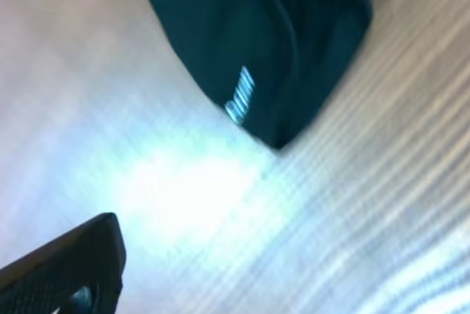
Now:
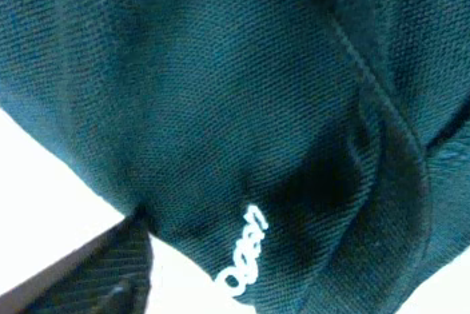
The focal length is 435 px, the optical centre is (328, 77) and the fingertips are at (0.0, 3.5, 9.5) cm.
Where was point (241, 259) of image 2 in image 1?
[236, 97]
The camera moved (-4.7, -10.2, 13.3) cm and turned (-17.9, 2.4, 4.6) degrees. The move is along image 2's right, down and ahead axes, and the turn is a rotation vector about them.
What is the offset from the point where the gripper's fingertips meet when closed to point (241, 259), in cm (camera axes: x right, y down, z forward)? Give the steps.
Match in image 1: (236, 97)
Lens distortion: small
With the camera's turn undone = (236, 97) rotated by (17.9, -2.4, -4.6) degrees = (210, -34)
Parallax in y = -34 - 259 = -293 px
Pixels from centre = -34 - 77 = -111 px
Depth = (focal length * move down - pixels from centre * move ahead) / parallax = (435 * (-10.2) - (-111) * 13.3) / (-293) = (-4437 - (-1476.3)) / (-293) = -2960.7 / (-293) = 10.1 cm
Right of the camera = (x - centre x) * depth / focal length = (241 - 328) * 10.1 / 435 = -2.0 cm
Down from the camera = (y - centre y) * depth / focal length = (259 - 77) * 10.1 / 435 = 4.2 cm
From the fingertips = (right, down, depth) - fingertips = (-2.0, 4.2, 10.1) - (0.0, 3.5, 9.5) = (-2.0, 0.7, 0.6) cm
Would closing now pinch that exact spot? maybe
